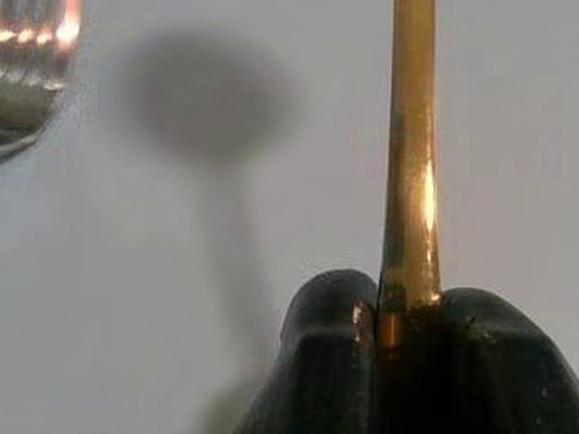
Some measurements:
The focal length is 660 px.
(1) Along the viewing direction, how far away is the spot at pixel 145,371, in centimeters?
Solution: Approximately 13.7 centimeters.
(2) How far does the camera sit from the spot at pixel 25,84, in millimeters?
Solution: I'd say 183 millimeters.
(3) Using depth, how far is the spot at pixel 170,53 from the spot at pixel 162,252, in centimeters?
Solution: About 6.3 centimeters apart.
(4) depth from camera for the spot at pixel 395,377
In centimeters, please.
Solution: 8.7 centimeters.
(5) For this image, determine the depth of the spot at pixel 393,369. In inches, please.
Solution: 3.4 inches, roughly.
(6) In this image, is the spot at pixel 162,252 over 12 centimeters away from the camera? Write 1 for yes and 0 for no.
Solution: 1
